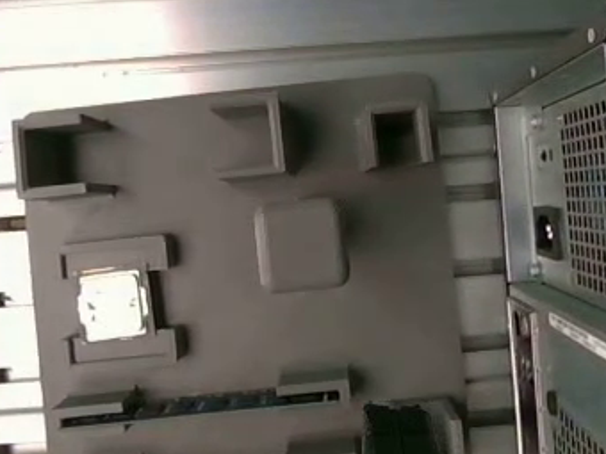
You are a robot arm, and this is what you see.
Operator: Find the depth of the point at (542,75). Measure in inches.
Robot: 10.6 inches
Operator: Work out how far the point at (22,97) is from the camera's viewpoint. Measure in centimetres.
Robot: 38.2 centimetres
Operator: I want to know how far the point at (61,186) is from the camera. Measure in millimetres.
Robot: 337 millimetres
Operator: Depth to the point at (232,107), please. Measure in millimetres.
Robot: 335 millimetres
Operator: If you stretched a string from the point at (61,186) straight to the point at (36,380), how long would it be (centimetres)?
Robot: 11.7 centimetres
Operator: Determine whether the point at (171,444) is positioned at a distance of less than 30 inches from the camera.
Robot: yes
